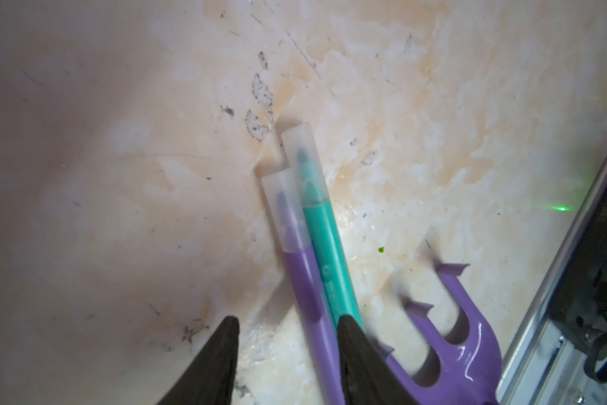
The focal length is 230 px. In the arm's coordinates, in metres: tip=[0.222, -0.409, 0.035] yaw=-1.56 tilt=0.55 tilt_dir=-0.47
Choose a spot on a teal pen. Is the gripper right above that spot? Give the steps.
Teal pen: pixel (330, 253)
Spot straight below the gripper: (274, 305)
Error right in the picture ≈ 0.025 m
Error up in the picture ≈ 0.027 m
Picture right, in the arm's axes = (cos(yaw), sin(yaw)) = (cos(-1.56), sin(-1.56)) = (0.011, -1.000)
Picture up, in the arm's axes = (-sin(yaw), cos(yaw)) = (1.000, 0.011)
Move = error right × picture right + error up × picture up = 0.025 × (0.011, -1.000) + 0.027 × (1.000, 0.011) = (0.027, -0.025) m
Goal = tip + move = (0.222, -0.409) + (0.027, -0.025) = (0.249, -0.434) m
Distance to move = √(0.027² + (-0.025)²) = 0.037 m
Lined up (within 0.02 m)? 0.037 ≥ 0.02, so no
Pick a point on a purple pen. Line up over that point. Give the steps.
Purple pen: pixel (304, 280)
Spot straight below the gripper: (274, 305)
Error right in the picture ≈ 0.012 m
Error up in the picture ≈ 0.015 m
Picture right, in the arm's axes = (cos(yaw), sin(yaw)) = (cos(-1.56), sin(-1.56)) = (0.011, -1.000)
Picture up, in the arm's axes = (-sin(yaw), cos(yaw)) = (1.000, 0.011)
Move = error right × picture right + error up × picture up = 0.012 × (0.011, -1.000) + 0.015 × (1.000, 0.011) = (0.015, -0.012) m
Goal = tip + move = (0.222, -0.409) + (0.015, -0.012) = (0.237, -0.421) m
Distance to move = √(0.015² + (-0.012)²) = 0.019 m
Already lined up (within 0.02 m)? 0.019 < 0.02, so yes
